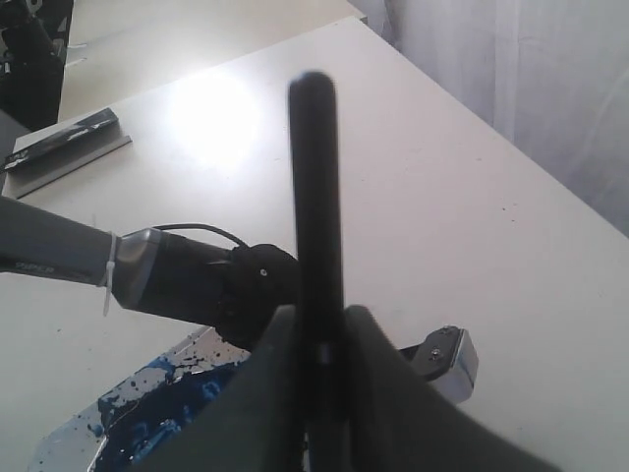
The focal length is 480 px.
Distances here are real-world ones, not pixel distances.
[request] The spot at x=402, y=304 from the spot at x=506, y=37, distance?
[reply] 51.3 cm.
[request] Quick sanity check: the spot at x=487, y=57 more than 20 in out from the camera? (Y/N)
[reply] Y.
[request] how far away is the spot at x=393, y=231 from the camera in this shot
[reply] 59.0 cm.
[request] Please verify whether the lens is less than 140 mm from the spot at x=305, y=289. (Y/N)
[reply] Y.
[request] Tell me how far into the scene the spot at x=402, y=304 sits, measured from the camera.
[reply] 51.1 cm.
